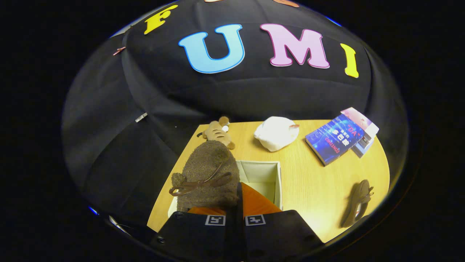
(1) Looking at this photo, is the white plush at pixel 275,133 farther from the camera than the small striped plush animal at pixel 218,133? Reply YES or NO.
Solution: NO
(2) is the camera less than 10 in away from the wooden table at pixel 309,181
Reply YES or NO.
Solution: NO
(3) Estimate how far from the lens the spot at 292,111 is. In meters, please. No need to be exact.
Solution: Its depth is about 0.65 m.
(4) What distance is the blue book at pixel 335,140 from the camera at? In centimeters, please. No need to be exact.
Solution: 36 cm from the camera.
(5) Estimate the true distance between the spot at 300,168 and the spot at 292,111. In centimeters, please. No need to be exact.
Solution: Straight line: 42 cm.
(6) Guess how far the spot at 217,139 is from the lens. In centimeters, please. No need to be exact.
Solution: 53 cm, roughly.
